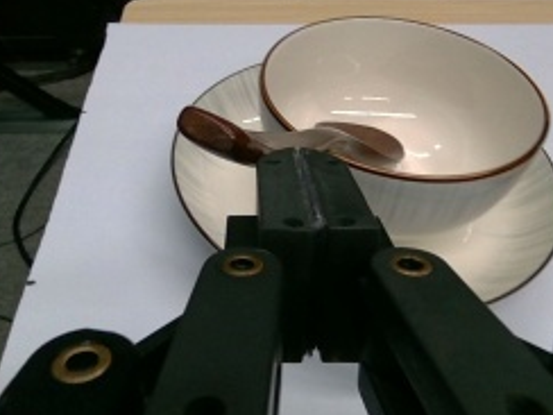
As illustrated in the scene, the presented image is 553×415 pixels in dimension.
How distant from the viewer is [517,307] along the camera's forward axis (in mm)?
215

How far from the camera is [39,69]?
149.5cm

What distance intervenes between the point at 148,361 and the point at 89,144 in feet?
0.76

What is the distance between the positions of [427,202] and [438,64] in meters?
0.10

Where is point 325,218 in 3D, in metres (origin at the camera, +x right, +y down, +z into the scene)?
(0.009, 0.002, 0.088)

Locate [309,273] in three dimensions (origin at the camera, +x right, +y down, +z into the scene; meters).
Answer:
(0.006, 0.011, 0.086)

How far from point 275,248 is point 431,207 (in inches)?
4.02

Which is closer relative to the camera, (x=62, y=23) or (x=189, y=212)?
(x=189, y=212)

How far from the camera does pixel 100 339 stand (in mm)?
63

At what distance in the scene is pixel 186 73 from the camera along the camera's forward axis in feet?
1.08

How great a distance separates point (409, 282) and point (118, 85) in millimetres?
288

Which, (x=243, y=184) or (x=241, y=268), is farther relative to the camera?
(x=243, y=184)

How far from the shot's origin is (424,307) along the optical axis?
0.07 m

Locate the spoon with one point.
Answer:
(211, 132)

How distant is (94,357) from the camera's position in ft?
0.20

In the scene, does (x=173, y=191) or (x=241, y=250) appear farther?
(x=173, y=191)

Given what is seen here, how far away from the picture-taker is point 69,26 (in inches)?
56.59

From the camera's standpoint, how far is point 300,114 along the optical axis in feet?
0.75
